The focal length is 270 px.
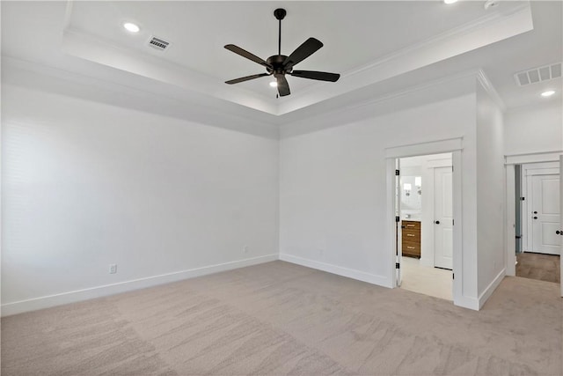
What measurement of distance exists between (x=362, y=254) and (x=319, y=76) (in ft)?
9.96

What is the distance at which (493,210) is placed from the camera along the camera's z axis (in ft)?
13.8

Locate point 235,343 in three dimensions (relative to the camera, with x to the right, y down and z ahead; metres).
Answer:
(-0.44, 1.49, 2.61)

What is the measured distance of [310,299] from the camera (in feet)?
12.2

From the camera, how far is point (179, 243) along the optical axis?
4.59 metres

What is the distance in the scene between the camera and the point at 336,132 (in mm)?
5078

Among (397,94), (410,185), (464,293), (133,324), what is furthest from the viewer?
(410,185)

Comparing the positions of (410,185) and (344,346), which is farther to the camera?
(410,185)

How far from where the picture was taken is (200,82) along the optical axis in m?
4.23

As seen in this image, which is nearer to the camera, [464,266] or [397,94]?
[464,266]

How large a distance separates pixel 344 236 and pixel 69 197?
13.8 ft

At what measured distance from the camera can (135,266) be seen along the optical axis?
162 inches

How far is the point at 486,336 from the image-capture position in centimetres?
276

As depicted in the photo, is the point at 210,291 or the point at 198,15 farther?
the point at 210,291

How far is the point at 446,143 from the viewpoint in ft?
12.1

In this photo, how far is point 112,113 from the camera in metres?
3.95

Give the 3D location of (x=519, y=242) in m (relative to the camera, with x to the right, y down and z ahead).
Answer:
(6.46, 1.48, 7.39)

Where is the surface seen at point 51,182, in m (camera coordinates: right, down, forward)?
(-2.94, -0.07, 3.48)

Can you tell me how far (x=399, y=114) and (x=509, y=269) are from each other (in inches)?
142

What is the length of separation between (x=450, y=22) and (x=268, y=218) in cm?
442

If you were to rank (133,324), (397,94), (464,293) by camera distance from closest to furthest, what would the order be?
(133,324) < (464,293) < (397,94)

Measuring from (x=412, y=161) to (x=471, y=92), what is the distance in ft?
10.4

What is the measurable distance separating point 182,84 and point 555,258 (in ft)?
29.5
